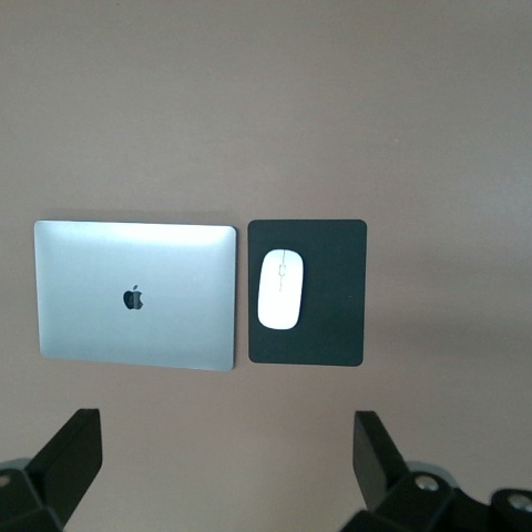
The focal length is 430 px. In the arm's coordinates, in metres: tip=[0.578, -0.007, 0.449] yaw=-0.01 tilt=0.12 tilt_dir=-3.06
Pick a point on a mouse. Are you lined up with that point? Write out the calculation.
Mouse: pixel (279, 289)
Going straight down, the gripper lands at: (283, 283)
Offset right in the image ≈ -0.006 m
Offset up in the image ≈ -0.009 m
Image right, in the arm's axes = (cos(yaw), sin(yaw)) = (cos(-0.01), sin(-0.01)) = (1.000, -0.010)
Image up, in the arm's axes = (-sin(yaw), cos(yaw)) = (0.010, 1.000)
Move = offset right * image right + offset up * image up = -0.006 * (1.000, -0.010) + (-0.009) * (0.010, 1.000) = (-0.006, -0.009) m
Target = tip + move = (0.578, -0.007) + (-0.006, -0.009) = (0.572, -0.016) m
Length of the move = sqrt((-0.006)^2 + (-0.009)^2) = 0.011 m
Lined up (within 0.02 m)? 0.011 < 0.02, so yes
